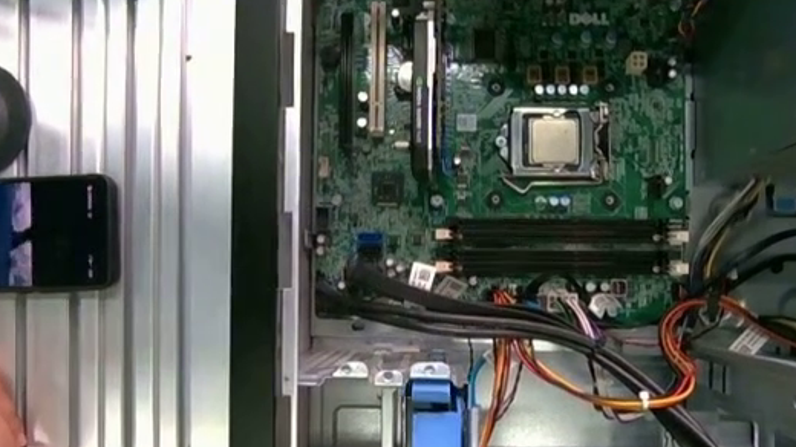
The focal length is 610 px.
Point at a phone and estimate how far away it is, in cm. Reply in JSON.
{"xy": [16, 231], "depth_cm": 41.5}
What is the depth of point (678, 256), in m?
0.375
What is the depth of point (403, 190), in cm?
40.1
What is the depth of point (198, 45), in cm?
42.9
